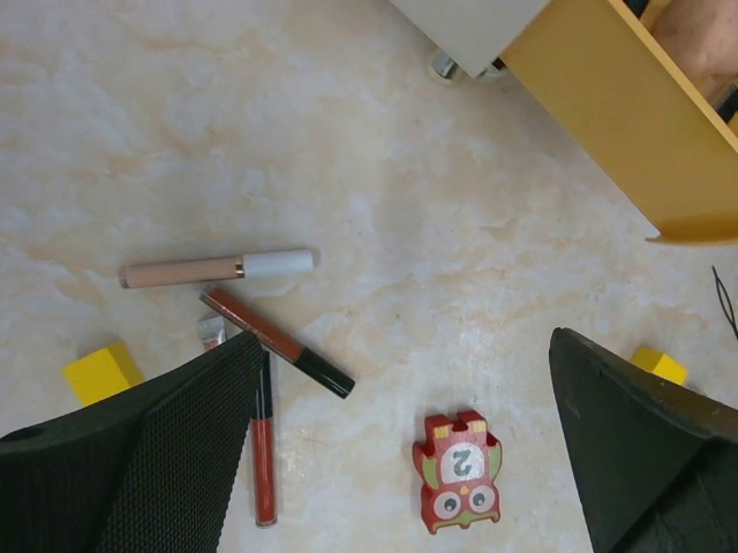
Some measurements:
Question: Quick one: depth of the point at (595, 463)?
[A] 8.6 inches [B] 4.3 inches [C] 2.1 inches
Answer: B

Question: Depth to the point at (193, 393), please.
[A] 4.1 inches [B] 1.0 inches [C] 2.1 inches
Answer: A

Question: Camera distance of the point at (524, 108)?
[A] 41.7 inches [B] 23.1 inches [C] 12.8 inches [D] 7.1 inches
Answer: C

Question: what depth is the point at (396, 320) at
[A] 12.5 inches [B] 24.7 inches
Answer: A

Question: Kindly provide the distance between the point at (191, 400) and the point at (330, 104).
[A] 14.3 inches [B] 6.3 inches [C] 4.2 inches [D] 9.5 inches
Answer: D

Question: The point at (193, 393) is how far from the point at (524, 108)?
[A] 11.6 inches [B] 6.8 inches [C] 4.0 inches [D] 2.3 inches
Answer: A

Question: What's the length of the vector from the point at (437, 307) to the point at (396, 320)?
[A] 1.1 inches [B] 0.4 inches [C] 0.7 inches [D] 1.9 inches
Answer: A

